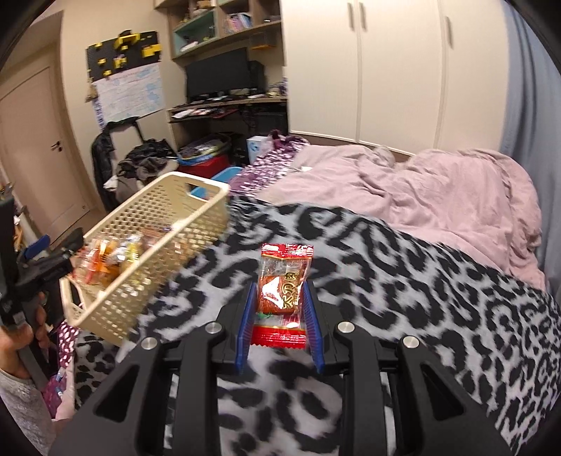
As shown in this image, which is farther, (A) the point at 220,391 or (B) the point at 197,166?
(B) the point at 197,166

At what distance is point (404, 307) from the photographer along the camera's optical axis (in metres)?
0.191

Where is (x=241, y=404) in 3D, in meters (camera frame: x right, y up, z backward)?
(-0.032, -0.143, -0.134)

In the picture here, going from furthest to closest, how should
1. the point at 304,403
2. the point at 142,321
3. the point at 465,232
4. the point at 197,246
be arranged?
the point at 465,232
the point at 197,246
the point at 142,321
the point at 304,403

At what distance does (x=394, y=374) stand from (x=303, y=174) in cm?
71.3

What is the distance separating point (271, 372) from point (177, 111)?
7.684ft

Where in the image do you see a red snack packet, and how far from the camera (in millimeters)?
(282, 284), 126 millimeters

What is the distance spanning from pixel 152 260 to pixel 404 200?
64.6 centimetres

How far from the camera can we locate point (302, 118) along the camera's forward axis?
1202 millimetres

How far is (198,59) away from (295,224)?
8.341 ft

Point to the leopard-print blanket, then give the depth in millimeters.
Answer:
(421, 280), 213 millimeters

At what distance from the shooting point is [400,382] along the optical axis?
2.03 inches

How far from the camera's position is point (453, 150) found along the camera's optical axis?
2.629 feet

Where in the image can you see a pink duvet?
(403,182)

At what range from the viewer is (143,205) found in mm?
353

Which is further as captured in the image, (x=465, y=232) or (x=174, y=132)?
(x=174, y=132)

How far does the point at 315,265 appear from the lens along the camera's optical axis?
0.805 ft

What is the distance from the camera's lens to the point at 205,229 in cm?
27.9

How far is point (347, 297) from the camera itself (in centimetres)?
20.9

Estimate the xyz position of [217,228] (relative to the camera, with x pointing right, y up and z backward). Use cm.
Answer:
(-8.9, 0.4, -29.6)
